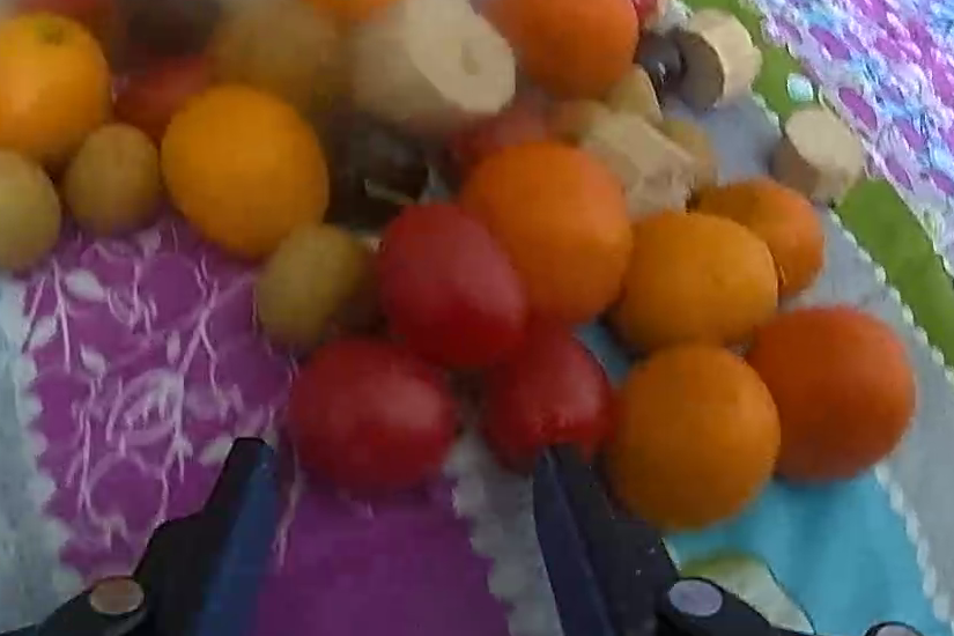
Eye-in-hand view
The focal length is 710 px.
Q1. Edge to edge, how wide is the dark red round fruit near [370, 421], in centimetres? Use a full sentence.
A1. To grasp the dark red round fruit near [370, 421], the gripper must open about 2.9 centimetres.

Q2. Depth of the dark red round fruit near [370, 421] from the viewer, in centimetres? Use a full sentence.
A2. Looking through the camera, the dark red round fruit near [370, 421] is about 11.6 centimetres away.

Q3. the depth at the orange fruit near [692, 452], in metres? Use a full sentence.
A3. The z-distance from the camera to the orange fruit near [692, 452] is 0.123 metres.

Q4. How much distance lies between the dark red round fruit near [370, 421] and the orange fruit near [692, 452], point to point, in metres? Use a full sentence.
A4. A string stretched from the dark red round fruit near [370, 421] to the orange fruit near [692, 452] would measure 0.061 metres.

